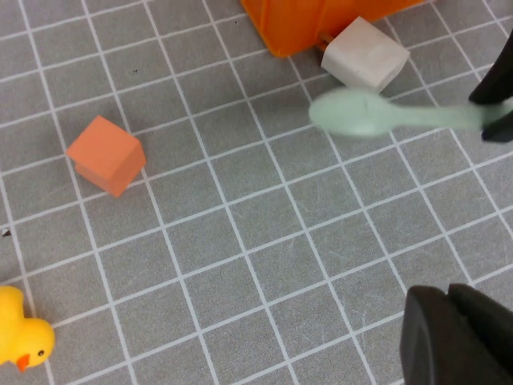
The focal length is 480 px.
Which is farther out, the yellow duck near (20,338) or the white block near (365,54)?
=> The white block sits farther back.
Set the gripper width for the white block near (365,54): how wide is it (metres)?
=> That'd be about 0.060 metres.
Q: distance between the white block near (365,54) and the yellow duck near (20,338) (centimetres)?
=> The distance is about 33.2 centimetres.
